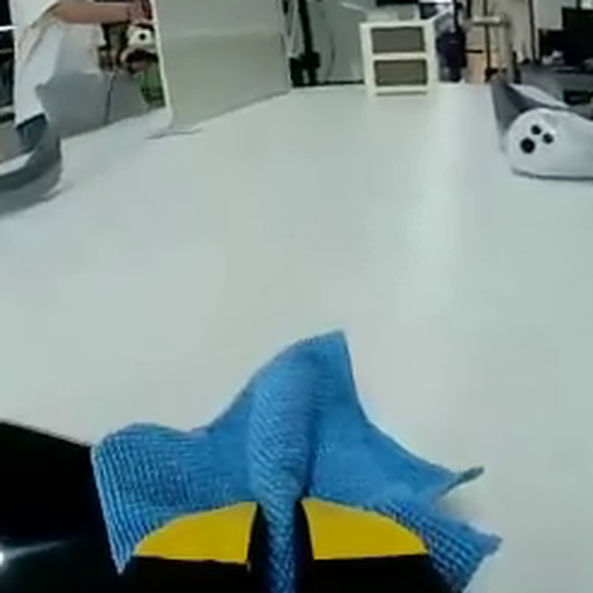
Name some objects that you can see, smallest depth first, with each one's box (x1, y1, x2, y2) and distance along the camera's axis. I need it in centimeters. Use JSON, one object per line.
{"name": "white box", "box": [360, 19, 439, 94], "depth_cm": 112.8}
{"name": "computer monitor", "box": [538, 29, 569, 60], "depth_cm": 282.4}

